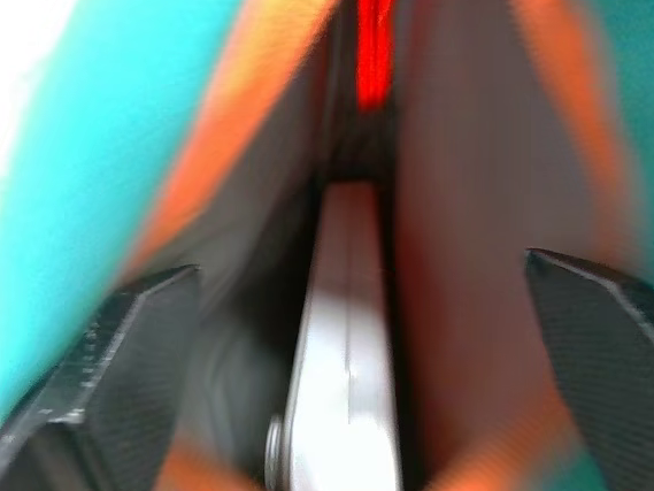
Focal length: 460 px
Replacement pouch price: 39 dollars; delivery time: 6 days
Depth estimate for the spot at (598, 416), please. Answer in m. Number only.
0.076
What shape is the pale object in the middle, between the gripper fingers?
It is long, narrow and roughly rectangular.
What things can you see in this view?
Two dark gripper fingers, a long pale object, a bright red strip, and teal and orange material.
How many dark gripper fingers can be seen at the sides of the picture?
There are two dark gripper fingers.
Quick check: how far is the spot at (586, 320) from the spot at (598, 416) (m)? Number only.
0.016
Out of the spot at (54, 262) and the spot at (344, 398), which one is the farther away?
spot at (344, 398)
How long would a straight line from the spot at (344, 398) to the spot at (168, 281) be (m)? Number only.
0.123
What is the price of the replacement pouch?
39 dollars
